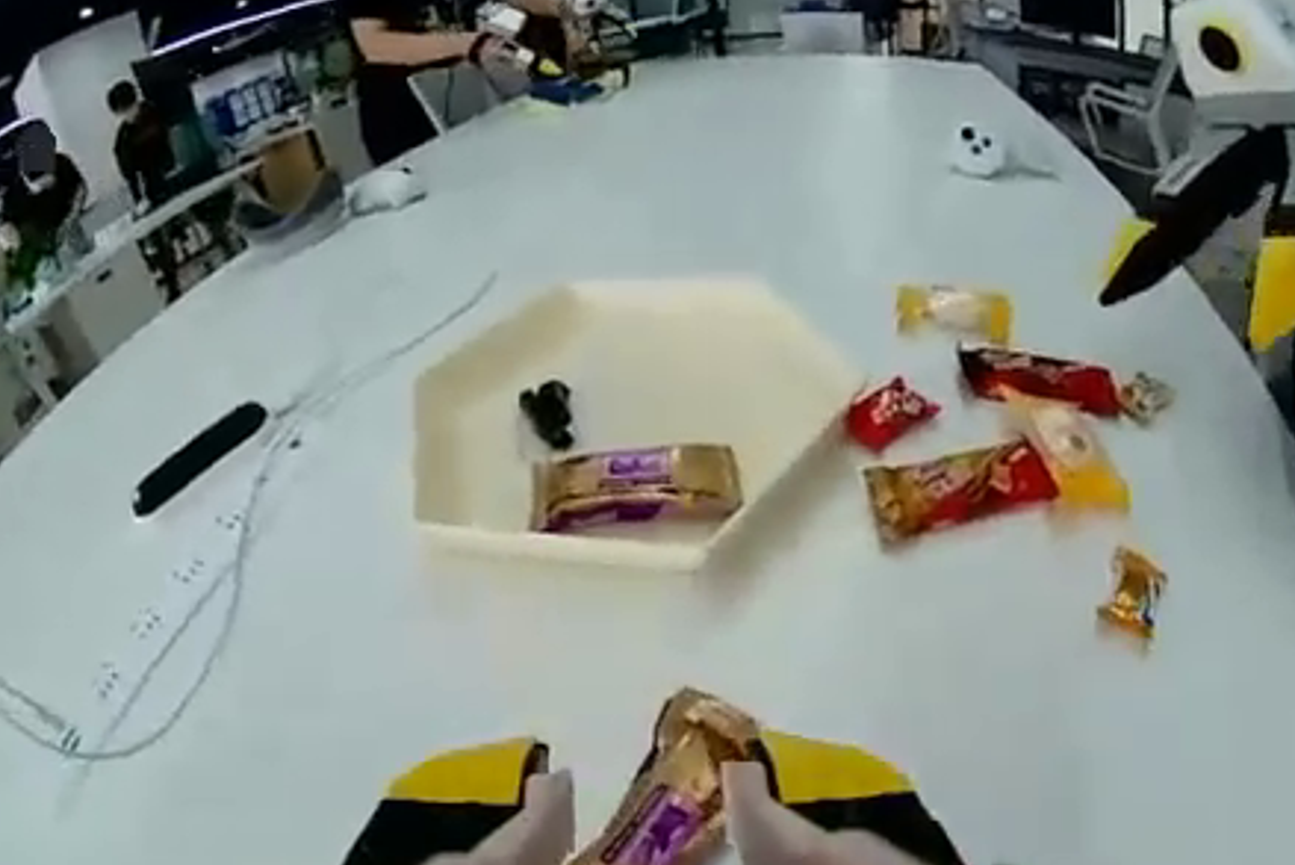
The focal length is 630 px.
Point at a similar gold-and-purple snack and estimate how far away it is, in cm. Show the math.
Position in the image: (635, 491)
Endpoints: (536, 493), (739, 481)
Span in pixels = sqrt((739 - 536)^2 + (493 - 481)^2) = 203 px
Actual span ≈ 8.2 cm
Distance = focal length * actual span / span in pixels = 630 * 8.2 / 203 = 25.4 cm
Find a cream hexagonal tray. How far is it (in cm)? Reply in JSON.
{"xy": [461, 462], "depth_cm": 28.9}
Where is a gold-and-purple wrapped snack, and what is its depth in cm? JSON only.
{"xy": [662, 863], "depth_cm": 13.8}
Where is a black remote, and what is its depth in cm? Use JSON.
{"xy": [199, 462], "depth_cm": 33.6}
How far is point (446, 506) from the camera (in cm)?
25.4
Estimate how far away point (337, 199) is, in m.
0.719
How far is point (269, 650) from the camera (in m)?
0.230
